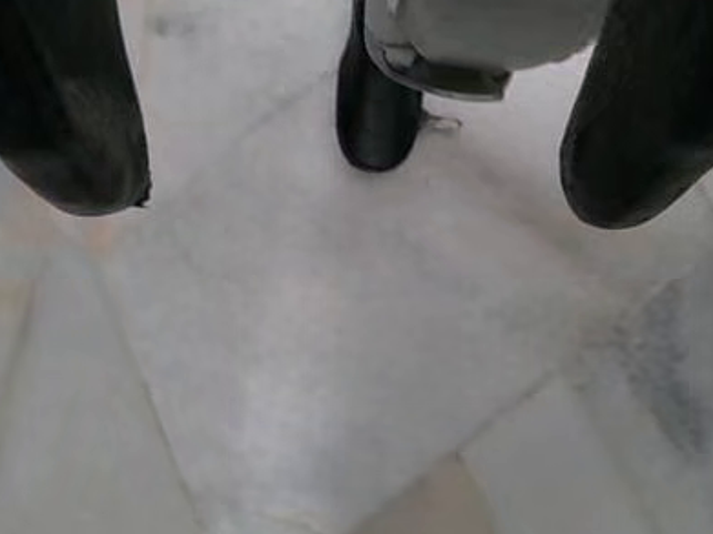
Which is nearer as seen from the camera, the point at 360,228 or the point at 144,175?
the point at 144,175

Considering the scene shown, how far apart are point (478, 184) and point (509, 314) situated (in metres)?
0.112

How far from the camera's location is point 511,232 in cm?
61.7

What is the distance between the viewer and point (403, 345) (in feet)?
2.002

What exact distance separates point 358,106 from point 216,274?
18.1cm

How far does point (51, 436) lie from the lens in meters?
0.599

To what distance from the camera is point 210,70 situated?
61.1 centimetres

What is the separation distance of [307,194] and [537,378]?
9.73 inches

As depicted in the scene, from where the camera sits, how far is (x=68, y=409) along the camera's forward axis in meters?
0.600

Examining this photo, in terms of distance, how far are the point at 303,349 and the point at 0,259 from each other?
0.264 meters

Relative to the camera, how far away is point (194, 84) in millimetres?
611

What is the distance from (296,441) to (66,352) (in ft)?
0.674

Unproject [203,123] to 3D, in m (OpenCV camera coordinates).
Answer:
(-0.129, -0.121, 0.610)

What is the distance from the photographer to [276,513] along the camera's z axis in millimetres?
602

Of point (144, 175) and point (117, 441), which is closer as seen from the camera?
point (144, 175)

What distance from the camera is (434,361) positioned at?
610mm

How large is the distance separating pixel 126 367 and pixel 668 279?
1.517 ft

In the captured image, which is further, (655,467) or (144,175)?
(655,467)

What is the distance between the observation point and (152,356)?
60.3 cm

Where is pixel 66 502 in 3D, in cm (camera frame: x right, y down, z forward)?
(-24.1, 19.5, 59.7)

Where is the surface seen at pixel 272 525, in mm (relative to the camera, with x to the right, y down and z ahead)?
(-70, 215, 602)
